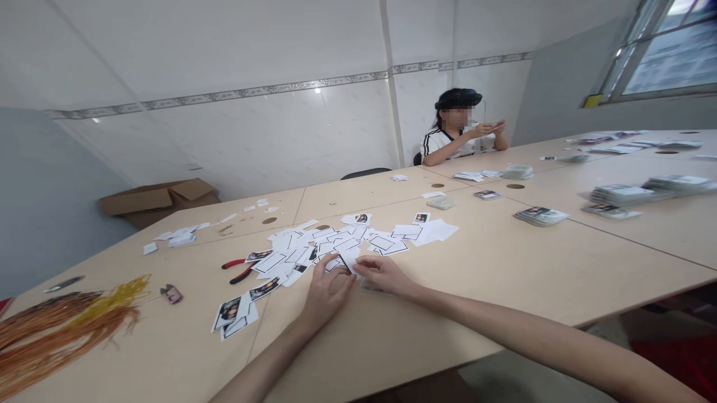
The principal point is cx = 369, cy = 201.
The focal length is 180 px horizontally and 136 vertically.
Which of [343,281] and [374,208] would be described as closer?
[343,281]

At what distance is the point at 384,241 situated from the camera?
1.476ft

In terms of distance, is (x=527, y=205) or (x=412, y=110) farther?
(x=412, y=110)

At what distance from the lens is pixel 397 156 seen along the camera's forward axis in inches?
85.90

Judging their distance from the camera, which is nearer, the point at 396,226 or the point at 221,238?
the point at 396,226

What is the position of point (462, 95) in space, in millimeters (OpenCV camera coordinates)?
(496, -750, 941)

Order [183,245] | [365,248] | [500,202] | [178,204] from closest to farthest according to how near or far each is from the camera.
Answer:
[365,248] → [500,202] → [183,245] → [178,204]

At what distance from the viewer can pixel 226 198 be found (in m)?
2.07

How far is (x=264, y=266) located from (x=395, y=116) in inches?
81.90

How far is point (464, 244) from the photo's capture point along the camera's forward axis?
0.41 meters

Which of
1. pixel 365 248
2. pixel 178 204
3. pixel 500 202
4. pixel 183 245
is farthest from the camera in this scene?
pixel 178 204

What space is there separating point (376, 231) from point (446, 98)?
1058 millimetres

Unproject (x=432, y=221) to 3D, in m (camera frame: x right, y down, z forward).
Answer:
(0.181, 0.078, 0.508)

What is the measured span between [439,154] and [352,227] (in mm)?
864

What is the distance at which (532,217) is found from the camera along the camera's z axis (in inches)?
17.02

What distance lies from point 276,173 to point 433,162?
1.61 m

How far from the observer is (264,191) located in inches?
79.17

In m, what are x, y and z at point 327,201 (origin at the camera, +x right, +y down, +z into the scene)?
(-0.184, 0.002, 0.777)

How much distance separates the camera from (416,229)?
0.48 m

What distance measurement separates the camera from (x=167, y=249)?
1.986 feet

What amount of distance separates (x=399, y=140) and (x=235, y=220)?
1.91 metres

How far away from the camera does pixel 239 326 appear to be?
302 millimetres

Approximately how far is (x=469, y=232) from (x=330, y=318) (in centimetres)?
37.9
